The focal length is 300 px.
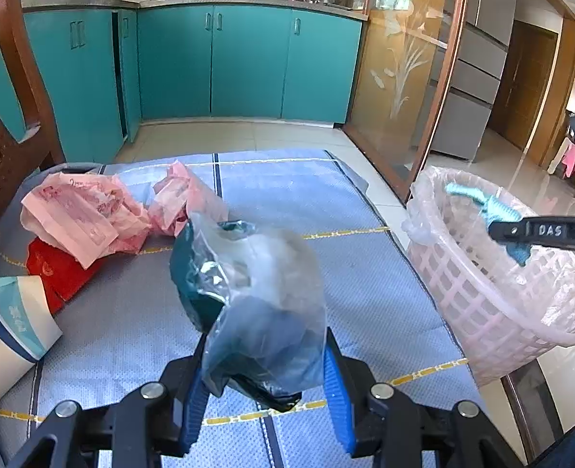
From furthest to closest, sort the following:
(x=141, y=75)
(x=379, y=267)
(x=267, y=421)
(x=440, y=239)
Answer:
(x=141, y=75)
(x=379, y=267)
(x=440, y=239)
(x=267, y=421)

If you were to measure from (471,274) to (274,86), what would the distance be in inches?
66.04

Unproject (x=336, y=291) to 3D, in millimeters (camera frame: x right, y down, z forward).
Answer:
(40, 46, 232)

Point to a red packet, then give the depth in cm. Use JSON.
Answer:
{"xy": [53, 265], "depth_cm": 18.6}

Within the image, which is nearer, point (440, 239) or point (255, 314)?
point (255, 314)

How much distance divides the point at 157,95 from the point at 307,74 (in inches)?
34.80

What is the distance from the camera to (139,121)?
1.471m

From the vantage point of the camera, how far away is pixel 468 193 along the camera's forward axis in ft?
0.849

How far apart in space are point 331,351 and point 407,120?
1.321m

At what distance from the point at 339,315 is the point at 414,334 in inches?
2.46

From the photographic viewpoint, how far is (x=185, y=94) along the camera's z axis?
59.76 inches

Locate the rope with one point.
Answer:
(490,207)

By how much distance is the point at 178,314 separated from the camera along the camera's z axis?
0.201 metres

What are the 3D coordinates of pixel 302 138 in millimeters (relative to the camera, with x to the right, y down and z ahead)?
(92, -546, 1629)

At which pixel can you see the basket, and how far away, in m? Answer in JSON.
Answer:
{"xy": [484, 289], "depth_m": 0.190}

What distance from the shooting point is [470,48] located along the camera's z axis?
1.351 meters

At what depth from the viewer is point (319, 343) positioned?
0.098 m

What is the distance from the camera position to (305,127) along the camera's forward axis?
177.0 centimetres

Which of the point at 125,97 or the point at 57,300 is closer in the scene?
the point at 57,300

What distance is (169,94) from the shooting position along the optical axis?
149.6cm
